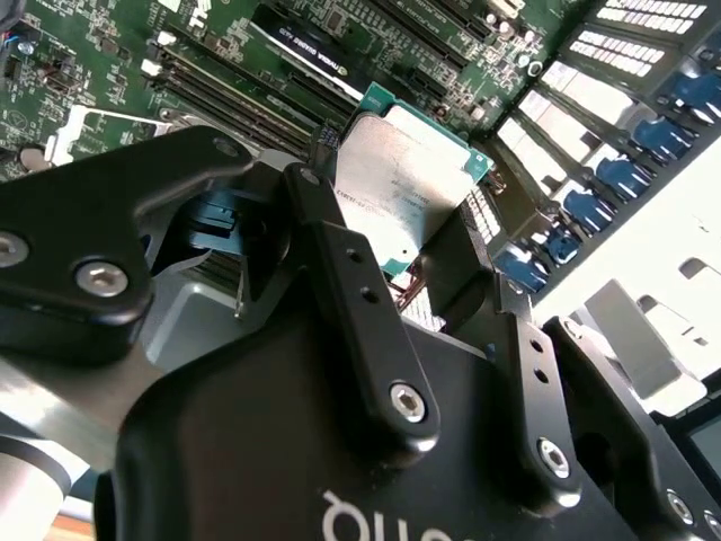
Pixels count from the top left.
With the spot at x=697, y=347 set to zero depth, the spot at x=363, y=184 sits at -29.2 cm.
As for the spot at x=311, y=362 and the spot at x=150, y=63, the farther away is the spot at x=150, y=63.
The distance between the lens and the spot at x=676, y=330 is 40.9 cm.
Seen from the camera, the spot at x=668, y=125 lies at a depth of 18.4 cm.
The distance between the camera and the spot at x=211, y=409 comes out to 5.9 cm.
